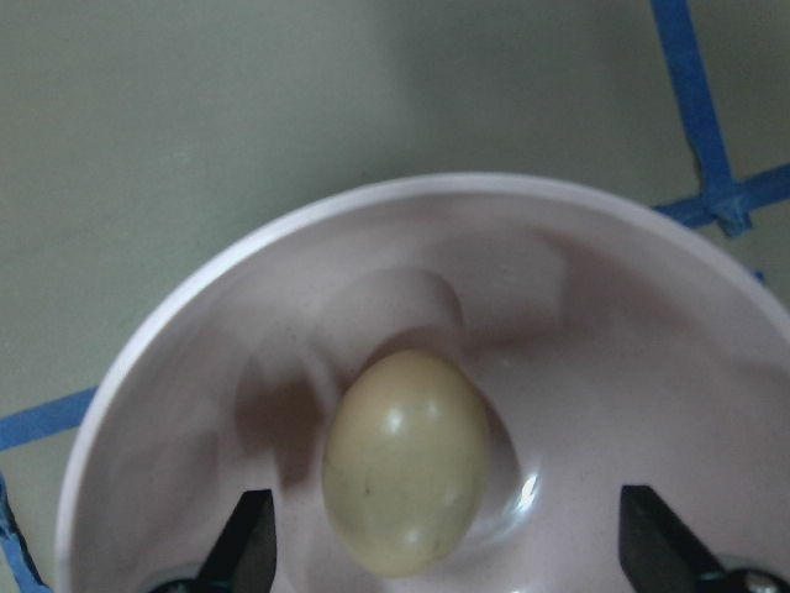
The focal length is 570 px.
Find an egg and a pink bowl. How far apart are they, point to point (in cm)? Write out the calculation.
Egg: at (405, 460), depth ≈ 13.9 cm
Pink bowl: at (593, 309), depth ≈ 16.2 cm
Difference across the image ≈ 6.5 cm
Depth difference = 16.2 - 13.9 = 2.3 cm
Total distance = √(difference across the image² + depth difference²) = √(6.5² + 2.3²) = 6.9 cm
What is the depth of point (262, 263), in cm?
15.6
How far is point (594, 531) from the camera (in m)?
0.16
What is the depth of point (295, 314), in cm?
16.0
